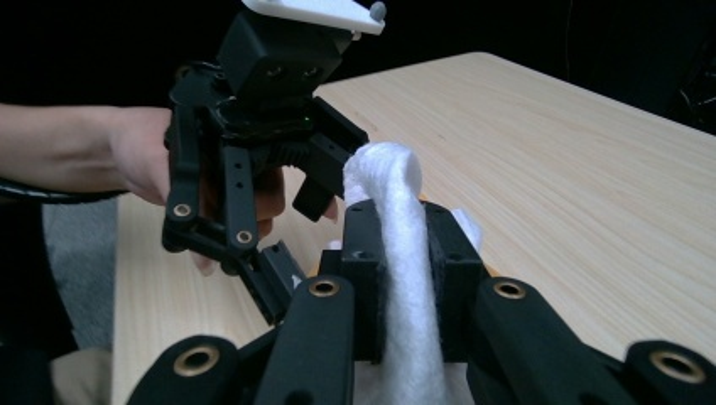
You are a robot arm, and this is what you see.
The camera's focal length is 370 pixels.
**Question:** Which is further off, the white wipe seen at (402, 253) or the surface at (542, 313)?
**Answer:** The white wipe seen at (402, 253)

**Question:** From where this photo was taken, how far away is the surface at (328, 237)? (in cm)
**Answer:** Roughly 30.6 cm

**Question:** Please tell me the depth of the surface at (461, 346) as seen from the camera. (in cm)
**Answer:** Roughly 7.8 cm

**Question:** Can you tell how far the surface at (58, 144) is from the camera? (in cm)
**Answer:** Roughly 23.5 cm

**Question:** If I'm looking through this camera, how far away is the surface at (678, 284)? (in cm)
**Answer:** Roughly 25.3 cm

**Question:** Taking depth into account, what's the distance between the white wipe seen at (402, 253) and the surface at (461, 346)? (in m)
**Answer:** Roughly 0.023 m

